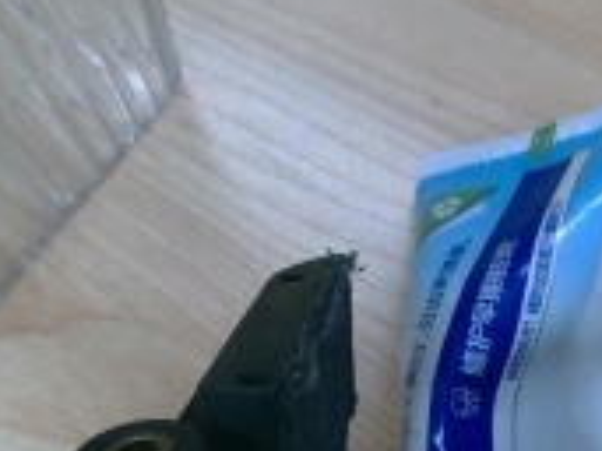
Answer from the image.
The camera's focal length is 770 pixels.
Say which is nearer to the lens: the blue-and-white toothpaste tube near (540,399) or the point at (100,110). Looks like the blue-and-white toothpaste tube near (540,399).
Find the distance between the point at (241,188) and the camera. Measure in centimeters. Roughly 16.1 cm from the viewpoint.
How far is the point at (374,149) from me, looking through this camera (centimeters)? 16.2 cm from the camera.
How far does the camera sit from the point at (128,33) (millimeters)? It's 145 mm away.
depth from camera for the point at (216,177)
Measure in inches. Somewhere near 6.4 in.
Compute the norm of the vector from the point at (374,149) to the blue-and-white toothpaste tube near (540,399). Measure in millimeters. Estimated: 69 mm.
